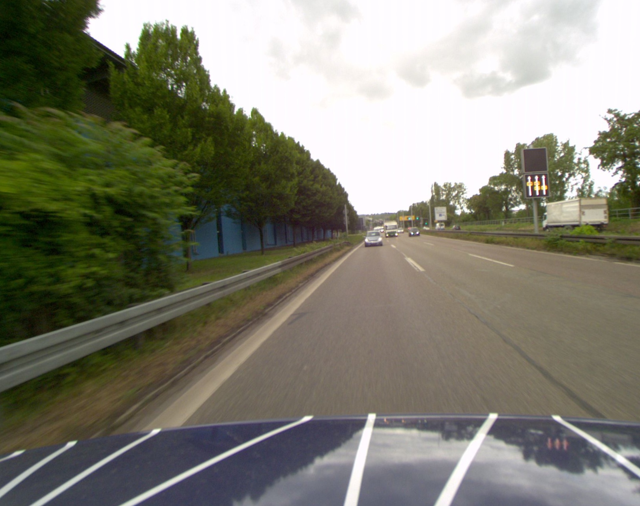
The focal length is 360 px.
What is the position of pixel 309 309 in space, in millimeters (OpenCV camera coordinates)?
(-137, 1218, 8053)

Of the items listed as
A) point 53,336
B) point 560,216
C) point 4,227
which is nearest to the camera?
point 4,227

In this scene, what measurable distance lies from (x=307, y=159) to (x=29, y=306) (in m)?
40.2

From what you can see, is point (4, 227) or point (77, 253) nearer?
point (4, 227)

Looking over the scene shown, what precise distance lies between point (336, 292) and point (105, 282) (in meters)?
6.02

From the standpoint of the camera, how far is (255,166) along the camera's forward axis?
2997 centimetres

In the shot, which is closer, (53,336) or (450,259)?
(53,336)

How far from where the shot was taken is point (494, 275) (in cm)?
1149

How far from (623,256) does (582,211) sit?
2389 centimetres

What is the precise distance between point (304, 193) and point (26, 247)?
135ft

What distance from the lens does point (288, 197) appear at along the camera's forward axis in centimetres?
2971

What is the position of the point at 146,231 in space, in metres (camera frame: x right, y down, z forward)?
(-2.28, -0.31, 5.31)

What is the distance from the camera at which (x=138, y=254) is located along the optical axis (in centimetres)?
590

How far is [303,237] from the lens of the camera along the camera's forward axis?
74.9 meters

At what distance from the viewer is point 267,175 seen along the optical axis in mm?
29639

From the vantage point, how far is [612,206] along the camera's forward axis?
28544mm

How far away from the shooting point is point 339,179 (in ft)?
230

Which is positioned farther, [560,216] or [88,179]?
[560,216]

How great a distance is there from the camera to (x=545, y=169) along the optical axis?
2005 centimetres

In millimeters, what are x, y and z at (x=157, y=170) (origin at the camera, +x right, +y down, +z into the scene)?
(-2407, -1271, 5881)

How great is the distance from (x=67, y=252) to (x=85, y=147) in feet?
4.15

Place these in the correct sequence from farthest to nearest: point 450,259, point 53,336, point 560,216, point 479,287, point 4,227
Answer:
point 560,216, point 450,259, point 479,287, point 53,336, point 4,227

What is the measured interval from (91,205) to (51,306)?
49.4 inches
